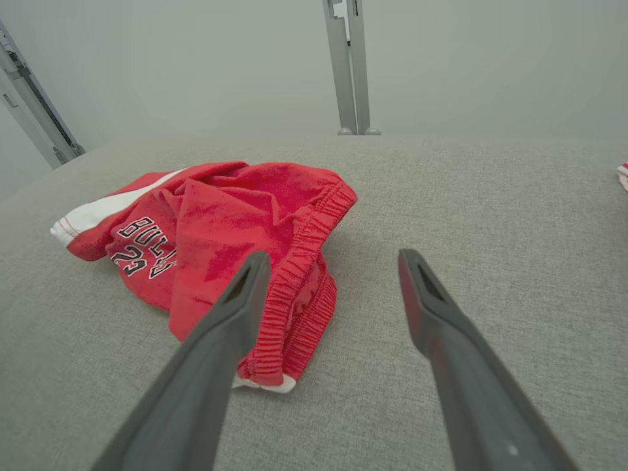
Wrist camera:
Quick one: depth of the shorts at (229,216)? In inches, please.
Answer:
8.7
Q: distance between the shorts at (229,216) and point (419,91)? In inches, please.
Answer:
24.2
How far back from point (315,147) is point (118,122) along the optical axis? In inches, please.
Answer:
24.0
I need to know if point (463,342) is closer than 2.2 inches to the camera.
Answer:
no
